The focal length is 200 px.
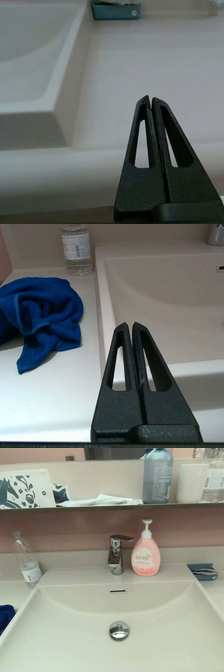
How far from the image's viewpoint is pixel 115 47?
0.399 m

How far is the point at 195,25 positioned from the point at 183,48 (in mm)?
124

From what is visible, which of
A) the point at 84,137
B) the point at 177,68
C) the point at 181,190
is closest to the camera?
the point at 181,190

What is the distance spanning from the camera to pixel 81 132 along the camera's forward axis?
0.249 meters

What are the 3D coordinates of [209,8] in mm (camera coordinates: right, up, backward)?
(257, 273, -508)

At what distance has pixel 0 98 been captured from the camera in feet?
1.276

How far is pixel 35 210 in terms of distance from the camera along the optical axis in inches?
9.00

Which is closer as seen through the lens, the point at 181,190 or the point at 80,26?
the point at 181,190

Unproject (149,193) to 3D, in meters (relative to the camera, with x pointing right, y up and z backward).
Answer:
(0.013, -0.029, -0.071)

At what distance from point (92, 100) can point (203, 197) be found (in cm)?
23.6

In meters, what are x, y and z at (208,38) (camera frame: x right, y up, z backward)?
(0.203, 0.155, -0.406)

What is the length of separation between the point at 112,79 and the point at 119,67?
0.113 feet

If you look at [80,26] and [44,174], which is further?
[80,26]

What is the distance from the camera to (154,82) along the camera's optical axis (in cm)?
30.9

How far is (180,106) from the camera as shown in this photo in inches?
10.49

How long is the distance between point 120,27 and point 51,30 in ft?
0.491

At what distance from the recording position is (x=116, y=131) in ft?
0.802

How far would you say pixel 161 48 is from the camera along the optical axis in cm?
38.4

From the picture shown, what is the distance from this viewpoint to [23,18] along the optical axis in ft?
1.464

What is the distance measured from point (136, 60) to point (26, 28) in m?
0.256

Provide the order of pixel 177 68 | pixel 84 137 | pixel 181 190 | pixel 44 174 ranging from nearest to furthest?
pixel 181 190 → pixel 44 174 → pixel 84 137 → pixel 177 68

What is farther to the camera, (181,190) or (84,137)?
(84,137)

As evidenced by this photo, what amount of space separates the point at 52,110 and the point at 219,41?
0.362 meters
